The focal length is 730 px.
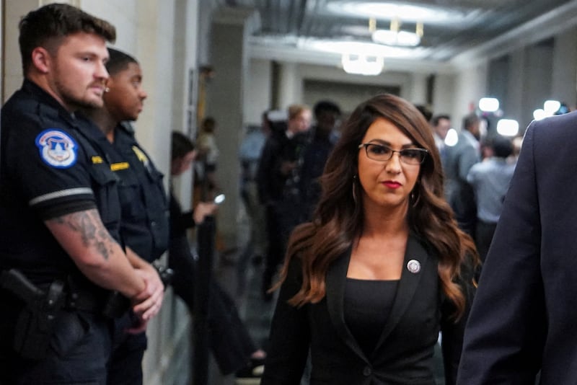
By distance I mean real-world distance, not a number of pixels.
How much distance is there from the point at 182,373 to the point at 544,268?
3777 mm

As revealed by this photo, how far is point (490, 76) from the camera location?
50.5ft

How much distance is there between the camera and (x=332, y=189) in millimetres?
2059

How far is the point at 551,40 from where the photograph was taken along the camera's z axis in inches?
487

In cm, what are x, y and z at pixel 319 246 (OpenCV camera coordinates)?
(8, 14, 192)

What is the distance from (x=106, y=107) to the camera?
276cm

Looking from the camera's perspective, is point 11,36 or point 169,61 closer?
point 11,36

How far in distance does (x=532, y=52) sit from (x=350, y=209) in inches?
469

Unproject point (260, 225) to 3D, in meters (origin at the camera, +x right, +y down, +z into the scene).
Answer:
(-0.36, 0.42, 9.35)

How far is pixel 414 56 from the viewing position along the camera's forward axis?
690 inches

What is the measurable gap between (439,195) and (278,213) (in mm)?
4207

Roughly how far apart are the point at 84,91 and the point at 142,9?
1774mm

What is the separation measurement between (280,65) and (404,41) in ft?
19.0

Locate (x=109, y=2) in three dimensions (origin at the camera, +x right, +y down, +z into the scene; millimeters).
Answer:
(-768, -817, 3129)

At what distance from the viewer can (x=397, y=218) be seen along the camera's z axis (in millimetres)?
1992

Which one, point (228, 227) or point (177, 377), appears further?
point (228, 227)

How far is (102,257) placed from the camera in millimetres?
2037

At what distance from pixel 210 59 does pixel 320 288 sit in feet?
33.3

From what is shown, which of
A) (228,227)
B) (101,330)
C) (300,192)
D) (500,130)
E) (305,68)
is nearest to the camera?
(101,330)

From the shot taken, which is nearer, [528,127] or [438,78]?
[528,127]

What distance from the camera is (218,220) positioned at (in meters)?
10.9

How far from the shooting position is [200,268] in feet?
10.3

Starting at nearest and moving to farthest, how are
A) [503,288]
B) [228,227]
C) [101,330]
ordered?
[503,288] < [101,330] < [228,227]
